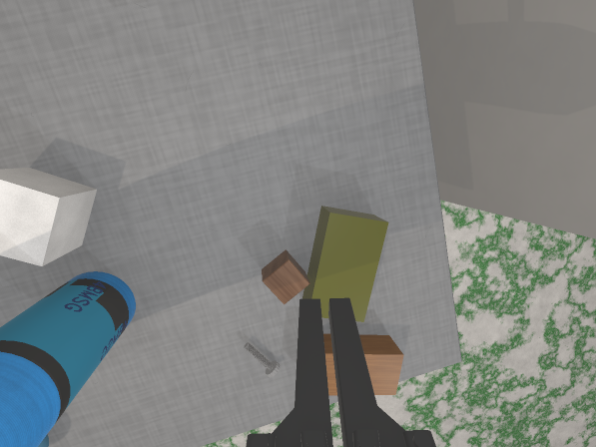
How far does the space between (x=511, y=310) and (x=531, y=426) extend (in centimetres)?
61.9

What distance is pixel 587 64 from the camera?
454 mm

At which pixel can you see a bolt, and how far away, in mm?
(264,360), 283 mm

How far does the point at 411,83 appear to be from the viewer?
0.26 metres

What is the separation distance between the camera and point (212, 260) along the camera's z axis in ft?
0.87

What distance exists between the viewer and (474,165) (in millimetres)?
754

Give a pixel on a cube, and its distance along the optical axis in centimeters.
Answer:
(285,276), 24.8 centimeters

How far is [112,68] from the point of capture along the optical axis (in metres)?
0.23

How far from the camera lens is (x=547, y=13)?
49.0cm

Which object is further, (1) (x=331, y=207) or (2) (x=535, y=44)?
(2) (x=535, y=44)

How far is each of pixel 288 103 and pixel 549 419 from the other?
1.92 m

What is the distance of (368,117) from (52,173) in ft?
0.82

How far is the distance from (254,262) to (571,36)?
1.923ft

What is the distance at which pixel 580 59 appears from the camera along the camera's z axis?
1.515 ft

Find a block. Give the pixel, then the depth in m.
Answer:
(345, 258), 0.247 m

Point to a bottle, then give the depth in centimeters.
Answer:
(47, 360), 16.3 centimeters

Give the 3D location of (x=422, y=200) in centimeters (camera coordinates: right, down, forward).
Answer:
(11.3, -2.1, 27.9)

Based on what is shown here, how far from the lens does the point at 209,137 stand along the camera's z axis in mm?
244

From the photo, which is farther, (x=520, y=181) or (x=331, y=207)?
(x=520, y=181)

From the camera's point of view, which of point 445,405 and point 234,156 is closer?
point 234,156

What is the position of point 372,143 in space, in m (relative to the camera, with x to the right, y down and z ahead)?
(0.063, -0.068, 0.262)
